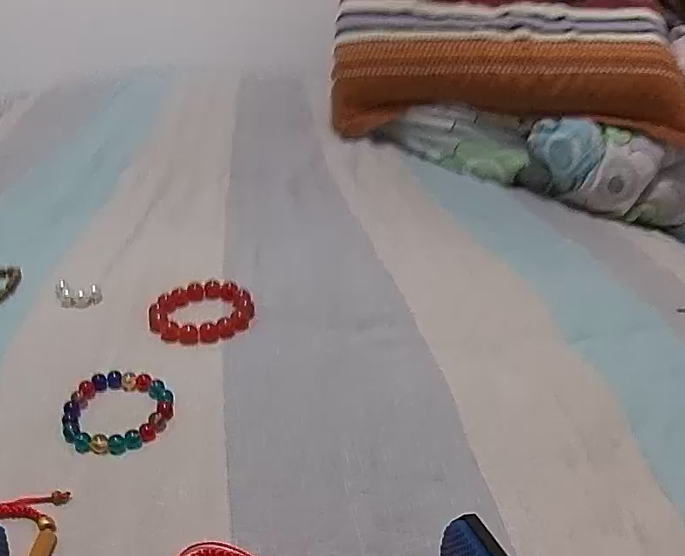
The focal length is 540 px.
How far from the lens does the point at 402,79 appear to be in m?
0.892

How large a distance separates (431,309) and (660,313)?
28.7cm

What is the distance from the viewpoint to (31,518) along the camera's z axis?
0.675 feet

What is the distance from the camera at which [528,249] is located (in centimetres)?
62.0

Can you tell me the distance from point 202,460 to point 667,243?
32.58 inches

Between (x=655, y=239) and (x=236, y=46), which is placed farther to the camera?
(x=236, y=46)

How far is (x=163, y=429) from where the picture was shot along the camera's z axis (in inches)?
11.02

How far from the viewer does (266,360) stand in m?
0.350

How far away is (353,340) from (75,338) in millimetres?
197

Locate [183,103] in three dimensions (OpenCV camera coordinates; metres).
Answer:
(-0.311, -0.372, 1.044)

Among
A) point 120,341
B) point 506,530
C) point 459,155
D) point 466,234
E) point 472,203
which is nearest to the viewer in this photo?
point 506,530

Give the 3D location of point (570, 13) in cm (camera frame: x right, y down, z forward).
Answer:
(42.6, -48.2, 82.3)

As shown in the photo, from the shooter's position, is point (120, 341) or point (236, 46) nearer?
point (120, 341)

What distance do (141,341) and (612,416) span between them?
0.346 meters

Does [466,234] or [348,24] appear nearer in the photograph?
[466,234]

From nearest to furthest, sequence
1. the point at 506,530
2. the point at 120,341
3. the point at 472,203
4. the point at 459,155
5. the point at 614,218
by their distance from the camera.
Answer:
the point at 506,530 → the point at 120,341 → the point at 472,203 → the point at 614,218 → the point at 459,155

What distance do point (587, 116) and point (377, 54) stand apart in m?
0.369

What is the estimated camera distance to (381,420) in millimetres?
318

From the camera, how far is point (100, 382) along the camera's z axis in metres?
0.296

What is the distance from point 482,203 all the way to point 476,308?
1.142 feet

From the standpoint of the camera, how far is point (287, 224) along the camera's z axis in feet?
1.884

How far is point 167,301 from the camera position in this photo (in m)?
0.384

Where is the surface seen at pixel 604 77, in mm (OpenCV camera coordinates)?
(428, -332, 750)
